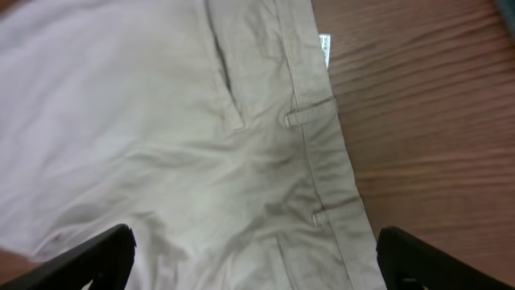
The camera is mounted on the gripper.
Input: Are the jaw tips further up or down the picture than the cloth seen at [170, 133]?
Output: Down.
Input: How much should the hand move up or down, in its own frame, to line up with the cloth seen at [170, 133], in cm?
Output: down by 4.2
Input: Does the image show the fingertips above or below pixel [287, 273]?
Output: Above.
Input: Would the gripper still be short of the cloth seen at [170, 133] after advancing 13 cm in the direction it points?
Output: Yes.
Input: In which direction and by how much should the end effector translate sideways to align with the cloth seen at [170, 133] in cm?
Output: left by 9.8
